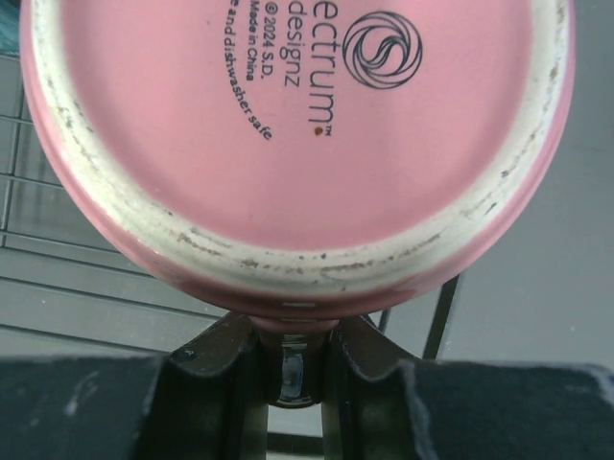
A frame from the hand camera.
Input: Figure out whether pixel (10,346) or pixel (542,86) is nearer the camera. Reply in plain English.
Output: Pixel (542,86) and pixel (10,346) differ in depth, and the closer of them is pixel (542,86).
Input: Find the depth of pixel (530,114). Reply in plain English.
Output: The distance between the lens and pixel (530,114) is 7 centimeters.
Input: Estimate the true distance between pixel (542,86) and pixel (293,224). Reply in plain English.
Output: The vector from pixel (542,86) to pixel (293,224) has a length of 5 centimeters.
Input: What's the depth of pixel (523,274) in this frame? Reply in plain English.
Output: In camera coordinates, pixel (523,274) has a depth of 25 centimeters.
Input: How far does pixel (523,274) sit from pixel (51,215)? Reply in plain English.
Output: Going straight from pixel (51,215) to pixel (523,274) covers 30 centimeters.
Input: Estimate how far from the lens pixel (51,215) is. Reply in plain English.
Output: Pixel (51,215) lies at roughly 22 centimeters from the camera.
